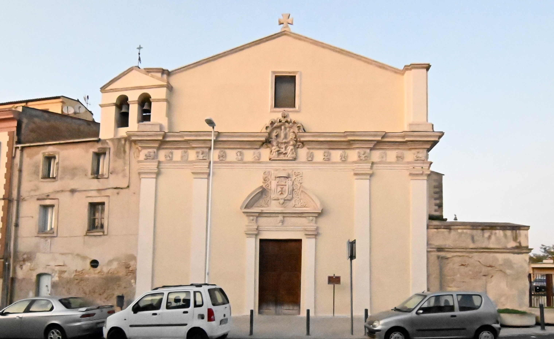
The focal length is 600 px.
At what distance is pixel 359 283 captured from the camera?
21.2m

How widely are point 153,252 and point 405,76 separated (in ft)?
37.5

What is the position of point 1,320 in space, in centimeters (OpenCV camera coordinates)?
(-755, 414, 1639)

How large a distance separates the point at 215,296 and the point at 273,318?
20.0ft

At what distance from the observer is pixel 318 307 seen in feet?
69.8

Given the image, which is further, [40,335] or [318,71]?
[318,71]

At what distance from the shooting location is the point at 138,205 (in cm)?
2255

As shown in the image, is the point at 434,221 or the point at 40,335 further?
the point at 434,221

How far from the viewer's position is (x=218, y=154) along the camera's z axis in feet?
73.5

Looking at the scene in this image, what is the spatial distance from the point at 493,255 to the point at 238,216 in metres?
9.20

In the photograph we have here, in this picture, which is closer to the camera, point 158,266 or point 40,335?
point 40,335

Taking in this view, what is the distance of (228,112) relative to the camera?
22703 millimetres

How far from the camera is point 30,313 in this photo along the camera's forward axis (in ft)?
53.0

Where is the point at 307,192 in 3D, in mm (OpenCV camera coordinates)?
(1104, 824, 21812)

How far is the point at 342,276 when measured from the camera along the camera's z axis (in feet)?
70.3

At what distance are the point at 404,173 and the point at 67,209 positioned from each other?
1305 cm

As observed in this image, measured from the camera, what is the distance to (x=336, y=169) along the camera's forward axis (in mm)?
21953

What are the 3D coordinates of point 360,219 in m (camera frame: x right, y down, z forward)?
(3.02, 1.81, 21.58)

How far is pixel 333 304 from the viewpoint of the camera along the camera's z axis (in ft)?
69.7

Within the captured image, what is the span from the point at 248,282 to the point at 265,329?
324 cm

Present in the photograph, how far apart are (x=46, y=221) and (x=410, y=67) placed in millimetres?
15545
